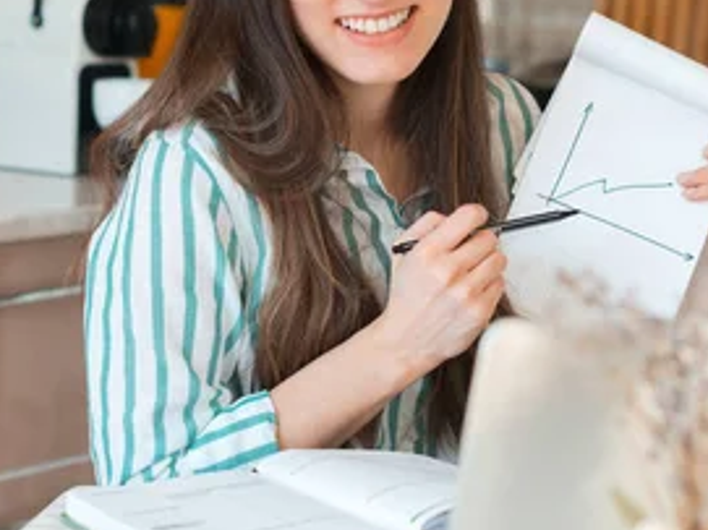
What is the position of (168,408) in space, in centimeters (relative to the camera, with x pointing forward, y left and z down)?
(161, 14, 11)

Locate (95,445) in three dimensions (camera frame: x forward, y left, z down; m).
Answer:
(1.67, 0.20, 0.14)

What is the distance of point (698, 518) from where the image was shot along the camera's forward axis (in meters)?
0.91

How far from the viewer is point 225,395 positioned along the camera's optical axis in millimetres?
1655

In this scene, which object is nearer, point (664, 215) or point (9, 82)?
point (664, 215)

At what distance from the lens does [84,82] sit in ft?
8.93

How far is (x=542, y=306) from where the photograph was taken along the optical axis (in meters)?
1.74

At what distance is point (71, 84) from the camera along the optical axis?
8.87 feet

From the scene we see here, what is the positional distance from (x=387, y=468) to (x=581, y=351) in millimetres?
500

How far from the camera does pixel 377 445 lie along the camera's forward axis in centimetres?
178

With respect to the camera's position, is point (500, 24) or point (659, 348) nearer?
point (659, 348)

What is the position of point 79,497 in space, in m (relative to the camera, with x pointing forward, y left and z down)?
(1.37, 0.18, 0.15)

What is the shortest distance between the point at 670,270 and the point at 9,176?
4.20 ft

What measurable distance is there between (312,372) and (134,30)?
1.19m

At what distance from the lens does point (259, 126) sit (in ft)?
5.72

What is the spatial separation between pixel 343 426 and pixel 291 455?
14 centimetres

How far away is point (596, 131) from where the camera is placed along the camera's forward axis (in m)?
1.70

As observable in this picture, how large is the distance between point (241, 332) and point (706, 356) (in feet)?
2.80

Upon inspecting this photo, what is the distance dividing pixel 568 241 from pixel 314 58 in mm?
274

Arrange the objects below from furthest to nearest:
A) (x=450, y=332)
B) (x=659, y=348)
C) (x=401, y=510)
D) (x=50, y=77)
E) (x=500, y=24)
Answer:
(x=500, y=24)
(x=50, y=77)
(x=450, y=332)
(x=401, y=510)
(x=659, y=348)

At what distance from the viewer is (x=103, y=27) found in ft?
8.92

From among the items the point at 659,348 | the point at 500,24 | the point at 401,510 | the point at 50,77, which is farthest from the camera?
the point at 500,24

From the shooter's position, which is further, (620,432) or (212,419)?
(212,419)
